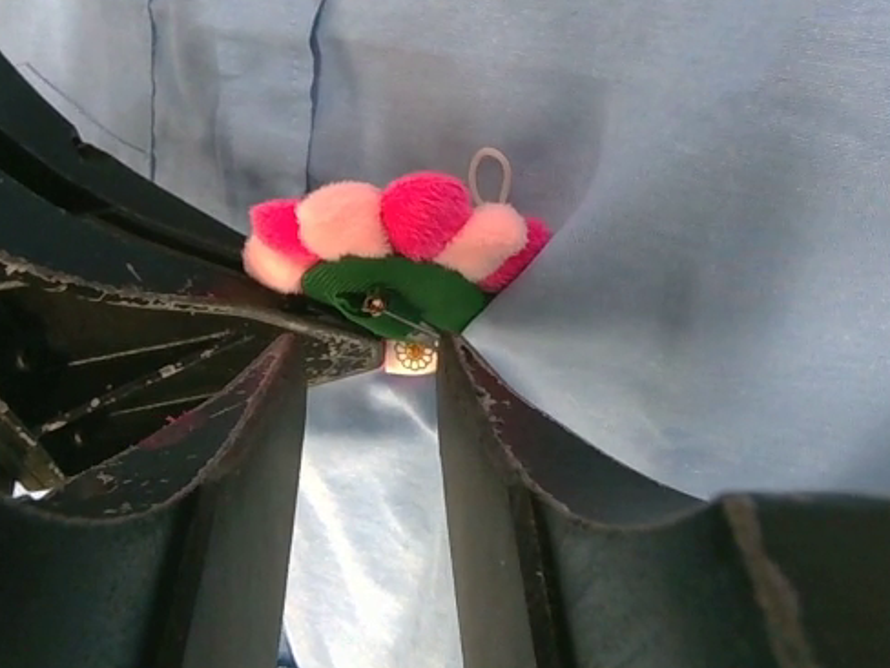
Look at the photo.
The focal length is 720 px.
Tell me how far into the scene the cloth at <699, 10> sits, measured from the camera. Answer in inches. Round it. 5 in
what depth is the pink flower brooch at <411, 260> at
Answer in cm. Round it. 15 cm
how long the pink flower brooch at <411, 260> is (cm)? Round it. 6 cm
